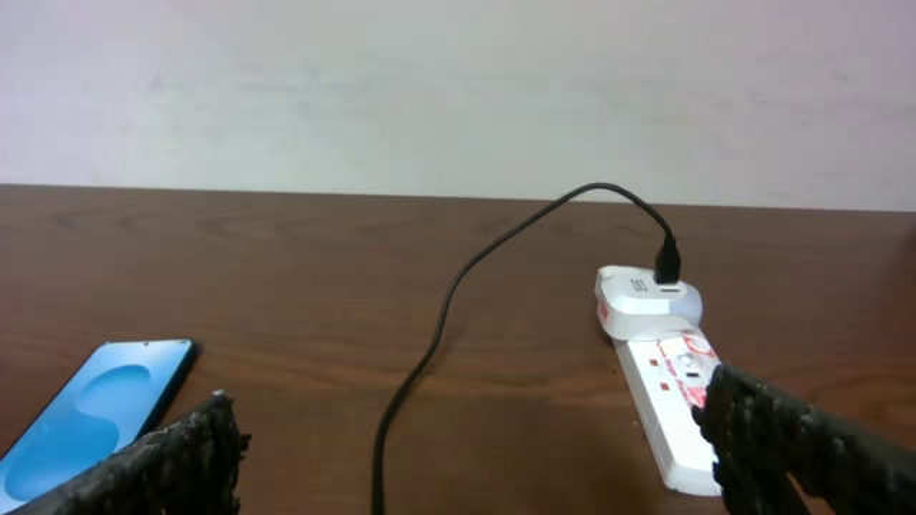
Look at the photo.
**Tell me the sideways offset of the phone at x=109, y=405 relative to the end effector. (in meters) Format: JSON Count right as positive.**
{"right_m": -0.232}

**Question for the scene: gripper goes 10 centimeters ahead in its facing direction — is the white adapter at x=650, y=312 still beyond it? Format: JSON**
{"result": true}

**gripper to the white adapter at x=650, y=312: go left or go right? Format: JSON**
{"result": "right"}

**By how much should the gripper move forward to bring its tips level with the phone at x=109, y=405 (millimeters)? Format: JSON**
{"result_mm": 165}

